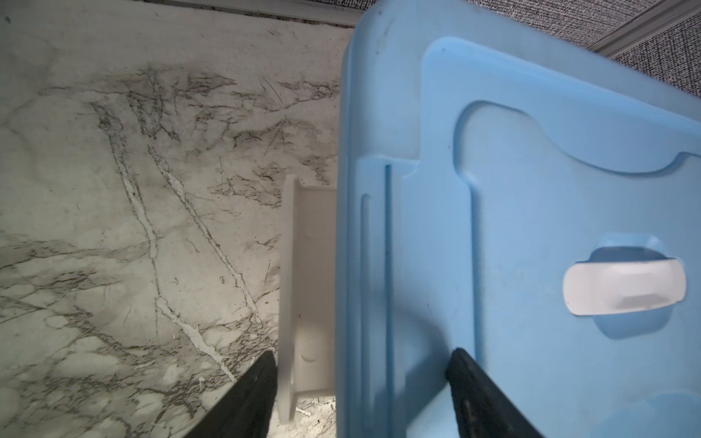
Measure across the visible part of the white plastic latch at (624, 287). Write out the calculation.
Actual size ≈ 2.5 cm
Edges: (623, 262), (626, 312)
Size in the image = √((626 - 623)² + (312 - 262)²) = 50 px
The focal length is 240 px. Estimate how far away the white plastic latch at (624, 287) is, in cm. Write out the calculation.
Distance = focal length · actual size / size in the image = 240 · 2.5 / 50 = 12.0 cm
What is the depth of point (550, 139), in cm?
12.2
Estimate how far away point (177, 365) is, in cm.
20.0
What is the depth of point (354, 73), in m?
0.084
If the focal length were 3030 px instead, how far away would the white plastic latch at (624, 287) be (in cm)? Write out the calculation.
Distance = focal length · actual size / size in the image = 3030 · 2.5 / 50 = 151.5 cm
